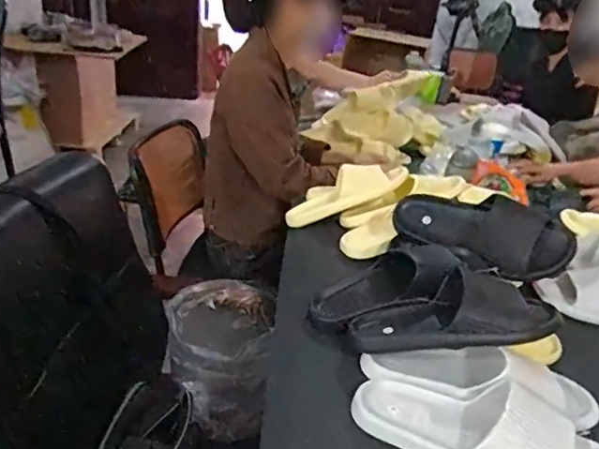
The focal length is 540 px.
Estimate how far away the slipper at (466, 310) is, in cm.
70.2
